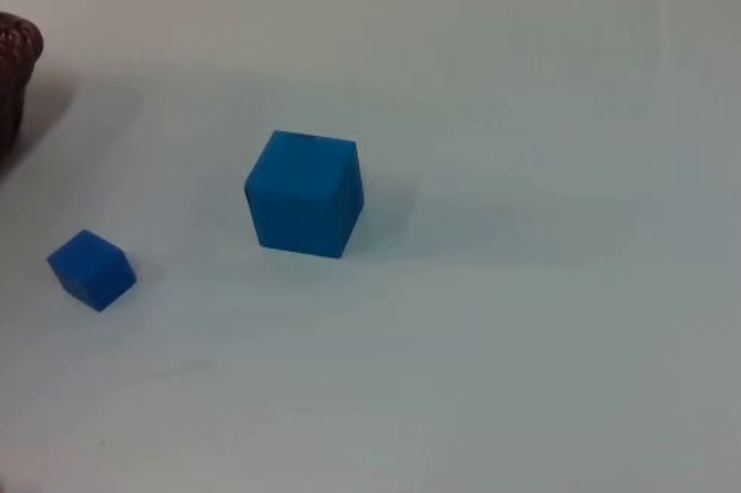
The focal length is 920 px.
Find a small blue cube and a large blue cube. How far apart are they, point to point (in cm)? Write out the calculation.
Small blue cube: pixel (91, 270), depth ≈ 49.6 cm
Large blue cube: pixel (304, 195), depth ≈ 49.6 cm
Offset across the image ≈ 12.0 cm
Depth offset = 49.6 - 49.6 = 0.0 cm
Total distance = √(offset across the image² + depth offset²) = √(12.0² + 0.0²) = 12.0 cm
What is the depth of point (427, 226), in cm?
54.8
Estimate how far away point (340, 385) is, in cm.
47.5
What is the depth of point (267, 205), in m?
0.51
